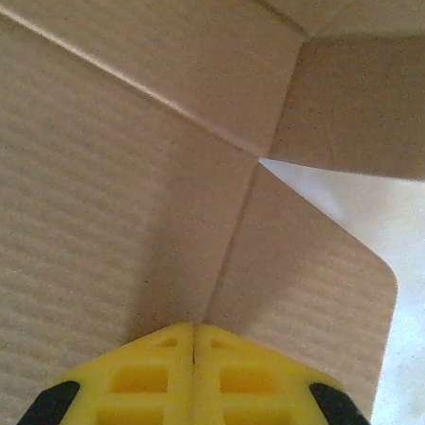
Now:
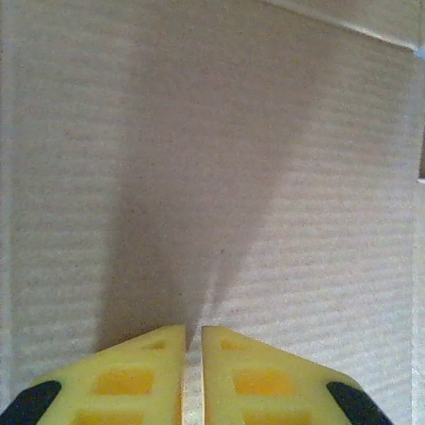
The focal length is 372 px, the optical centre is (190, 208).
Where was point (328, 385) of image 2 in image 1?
on the gripper
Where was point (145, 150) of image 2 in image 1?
out of view
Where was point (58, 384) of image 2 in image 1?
on the gripper
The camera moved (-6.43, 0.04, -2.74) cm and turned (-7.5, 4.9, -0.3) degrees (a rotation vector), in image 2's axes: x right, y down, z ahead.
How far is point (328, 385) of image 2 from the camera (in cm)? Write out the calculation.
In image 1: it moves with the camera, so can't triangulate
Depth by eye ≈ 6.2 cm
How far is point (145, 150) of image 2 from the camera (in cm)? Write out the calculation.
In image 1: out of view, so can't triangulate
Depth by eye ≈ 9.5 cm
